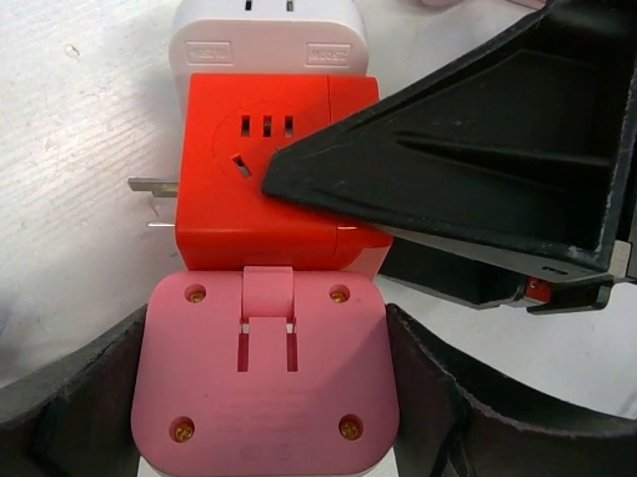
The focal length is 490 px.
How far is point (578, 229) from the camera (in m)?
0.107
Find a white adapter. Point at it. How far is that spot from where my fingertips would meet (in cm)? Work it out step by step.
Where the fingertips would meet: at (272, 313), depth ≈ 14.8 cm
White adapter: at (239, 31), depth ≈ 14.2 cm
Ahead = object depth - fingertip depth = 14.2 - 14.8 = -0.6 cm
Right of the fingertips ≈ -0.9 cm
Down from the fingertips ≈ -8.3 cm
Distance = √(ahead² + right² + down²) = √((-0.6)² + (-0.9)² + (-8.3)²) = 8.4 cm
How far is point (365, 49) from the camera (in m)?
0.146
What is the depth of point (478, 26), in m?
0.256
